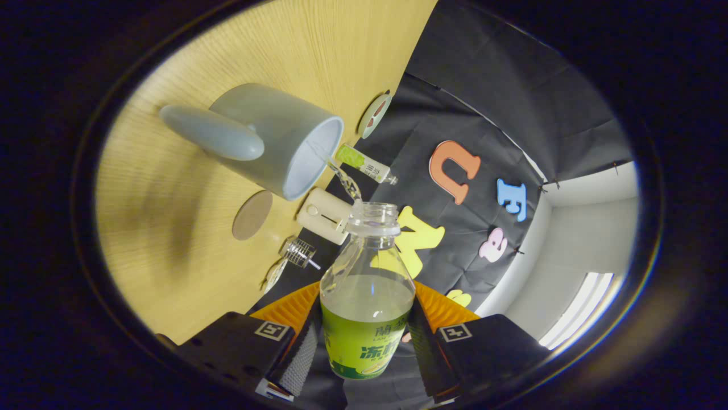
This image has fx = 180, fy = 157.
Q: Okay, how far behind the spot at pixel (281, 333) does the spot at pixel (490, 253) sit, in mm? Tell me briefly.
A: by 871 millimetres
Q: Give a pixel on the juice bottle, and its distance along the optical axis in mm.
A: (367, 302), 89 millimetres
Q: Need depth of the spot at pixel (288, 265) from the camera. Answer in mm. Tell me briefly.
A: About 779 millimetres from the camera.
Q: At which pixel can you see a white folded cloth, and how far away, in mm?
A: I can't spot any white folded cloth.
